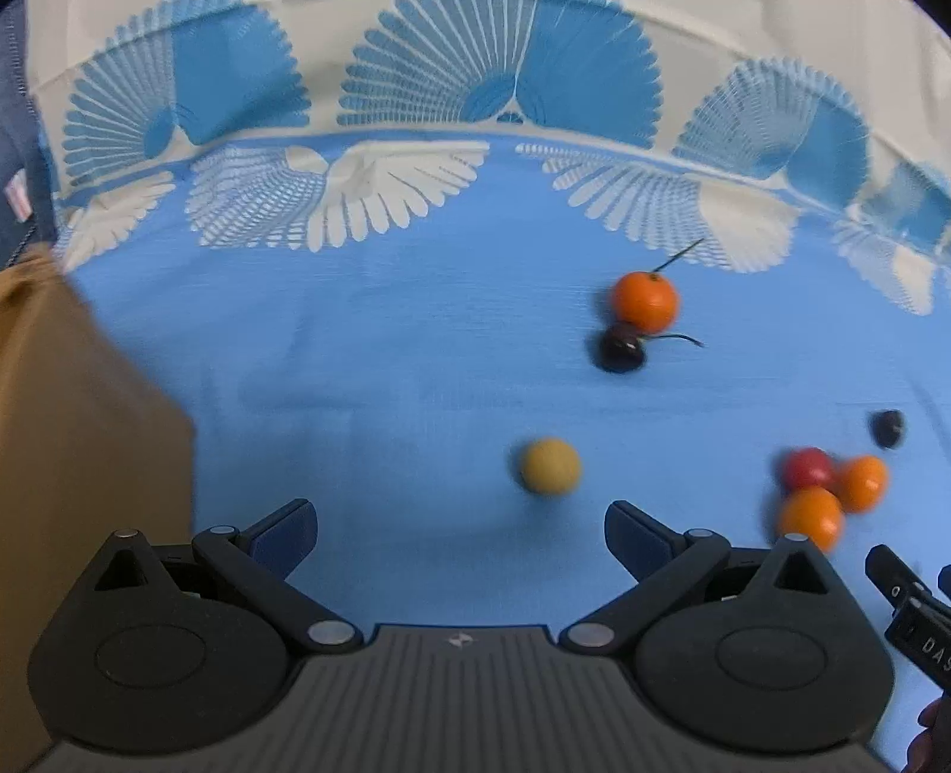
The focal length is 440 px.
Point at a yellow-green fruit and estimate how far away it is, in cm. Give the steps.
Position in the image: (550, 462)
Opposite edges: (520, 467), (581, 467)
Apparent span = 581 - 520 = 61 px
True span ≈ 2.7 cm
Distance from the camera = focal length × true span / apparent span = 440 × 2.7 / 61 = 19.5 cm
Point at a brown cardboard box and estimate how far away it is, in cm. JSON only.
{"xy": [94, 446], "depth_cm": 12.7}
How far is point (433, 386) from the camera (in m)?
0.220
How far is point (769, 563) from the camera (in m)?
0.071
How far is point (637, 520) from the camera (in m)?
0.116
